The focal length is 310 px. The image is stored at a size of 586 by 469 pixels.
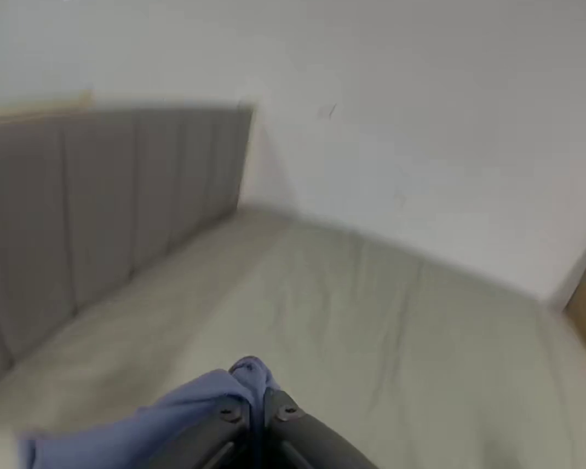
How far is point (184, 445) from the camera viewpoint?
65 mm

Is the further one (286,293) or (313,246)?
(313,246)

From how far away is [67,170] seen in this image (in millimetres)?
371

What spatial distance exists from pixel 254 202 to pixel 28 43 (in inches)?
70.36

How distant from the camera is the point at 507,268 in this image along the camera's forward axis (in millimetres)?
1063

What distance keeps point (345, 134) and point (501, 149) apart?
574 millimetres

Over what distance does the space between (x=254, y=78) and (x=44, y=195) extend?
3.032ft

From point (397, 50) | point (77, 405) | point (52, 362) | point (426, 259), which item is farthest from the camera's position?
point (426, 259)

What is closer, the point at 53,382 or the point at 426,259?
the point at 53,382

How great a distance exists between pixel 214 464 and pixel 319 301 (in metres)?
0.63

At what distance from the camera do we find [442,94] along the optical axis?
0.94 m

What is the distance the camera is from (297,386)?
0.45 meters

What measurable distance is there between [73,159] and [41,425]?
0.38m

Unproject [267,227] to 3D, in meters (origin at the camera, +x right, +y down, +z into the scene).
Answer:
(-0.082, -0.025, 1.012)

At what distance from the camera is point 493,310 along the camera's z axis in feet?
2.77

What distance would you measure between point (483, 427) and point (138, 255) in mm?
764

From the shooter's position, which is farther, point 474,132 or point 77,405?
point 474,132

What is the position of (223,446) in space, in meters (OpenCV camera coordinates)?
(-0.018, 0.057, 0.070)

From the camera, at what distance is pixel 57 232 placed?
379mm

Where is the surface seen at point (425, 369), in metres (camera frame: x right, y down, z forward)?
(0.266, 0.255, 0.542)

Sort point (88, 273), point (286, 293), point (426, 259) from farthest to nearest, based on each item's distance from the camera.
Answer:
1. point (426, 259)
2. point (286, 293)
3. point (88, 273)

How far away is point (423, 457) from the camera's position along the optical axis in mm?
359

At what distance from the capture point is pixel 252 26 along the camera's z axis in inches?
39.35
